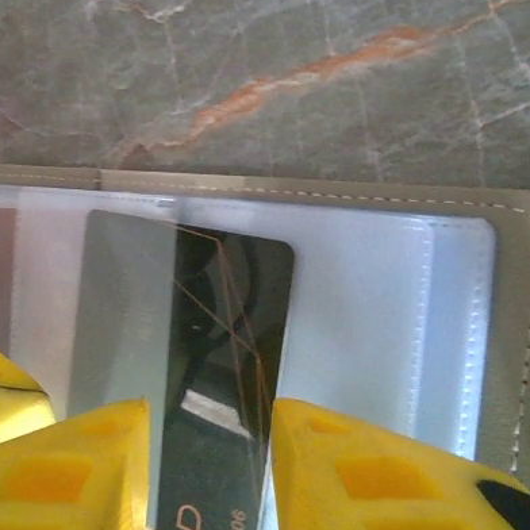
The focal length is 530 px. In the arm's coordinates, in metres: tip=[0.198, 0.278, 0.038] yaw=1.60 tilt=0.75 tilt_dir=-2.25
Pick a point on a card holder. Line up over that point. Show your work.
Card holder: at (527, 298)
Spot straight below the gripper: (258, 400)
Error right in the picture ≈ 0.047 m
Error up in the picture ≈ 0.023 m
Picture right, in the arm's axes = (cos(yaw), sin(yaw)) = (cos(1.60), sin(1.60)) = (-0.029, 1.000)
Picture up, in the arm's axes = (-sin(yaw), cos(yaw)) = (-1.000, -0.029)
Move = error right × picture right + error up × picture up = 0.047 × (-0.029, 1.000) + 0.023 × (-1.000, -0.029) = (-0.024, 0.046) m
Target = tip + move = (0.198, 0.278) + (-0.024, 0.046) = (0.174, 0.324) m
Length of the move = √((-0.024)² + 0.046²) = 0.052 m
Lined up before the move (within 0.02 m)? 0.052 ≥ 0.02, so no
